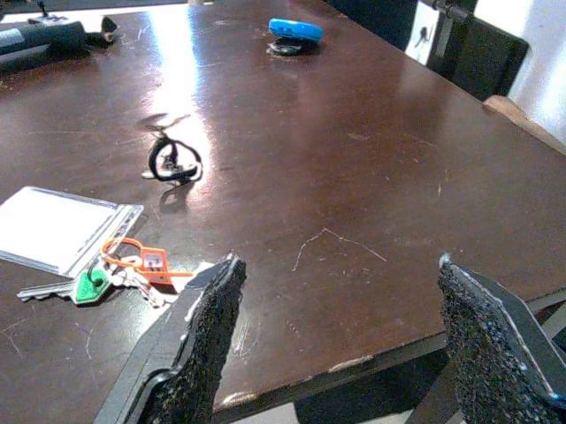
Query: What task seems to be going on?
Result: Possibly picking up the keys
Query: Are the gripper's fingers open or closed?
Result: Open
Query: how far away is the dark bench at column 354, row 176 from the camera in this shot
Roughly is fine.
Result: 28 cm.
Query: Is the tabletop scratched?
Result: Yes, the tabletop has visible scratches.
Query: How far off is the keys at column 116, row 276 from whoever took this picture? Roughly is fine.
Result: 20 cm.
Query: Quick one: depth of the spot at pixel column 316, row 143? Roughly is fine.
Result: 32 cm.
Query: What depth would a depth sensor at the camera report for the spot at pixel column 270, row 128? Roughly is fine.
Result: 34 cm.
